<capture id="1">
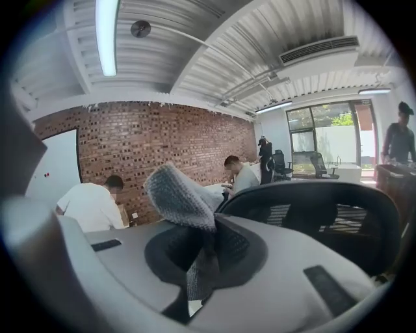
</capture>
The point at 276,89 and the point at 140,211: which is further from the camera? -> the point at 276,89
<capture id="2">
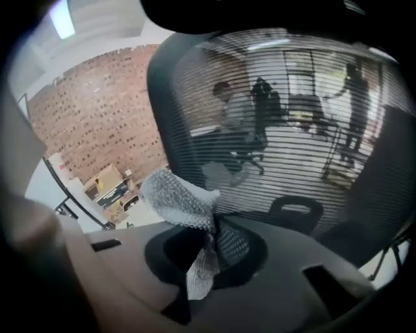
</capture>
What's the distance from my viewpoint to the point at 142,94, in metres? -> roughly 1.16 m
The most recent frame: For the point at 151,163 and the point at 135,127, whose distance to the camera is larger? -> the point at 151,163
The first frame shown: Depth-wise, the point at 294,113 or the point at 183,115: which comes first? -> the point at 183,115
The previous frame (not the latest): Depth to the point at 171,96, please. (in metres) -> roughly 1.72 m
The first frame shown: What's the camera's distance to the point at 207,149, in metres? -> roughly 2.29 m
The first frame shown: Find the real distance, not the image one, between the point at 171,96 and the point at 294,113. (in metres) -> roughly 3.82 m
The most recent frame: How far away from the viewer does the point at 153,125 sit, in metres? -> roughly 1.44 m
